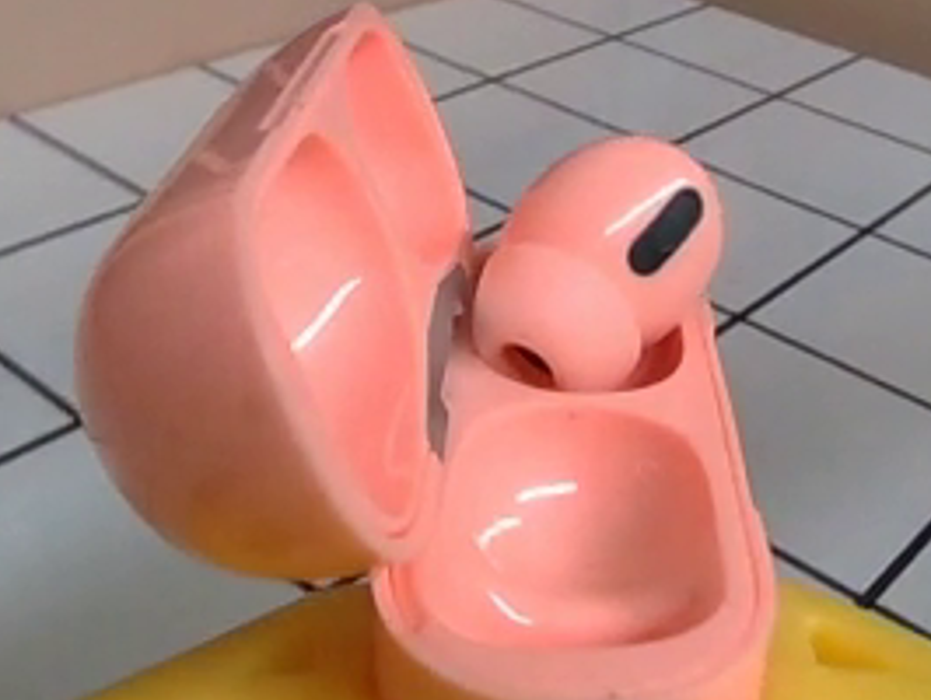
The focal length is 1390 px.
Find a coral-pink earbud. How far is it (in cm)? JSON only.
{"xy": [603, 260], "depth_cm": 9.6}
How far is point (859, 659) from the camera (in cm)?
7.8
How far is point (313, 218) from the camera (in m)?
0.08
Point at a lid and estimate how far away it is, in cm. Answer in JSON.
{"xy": [253, 330], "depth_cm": 6.2}
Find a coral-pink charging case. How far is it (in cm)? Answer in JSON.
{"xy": [572, 561], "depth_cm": 7.7}
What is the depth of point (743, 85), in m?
0.70
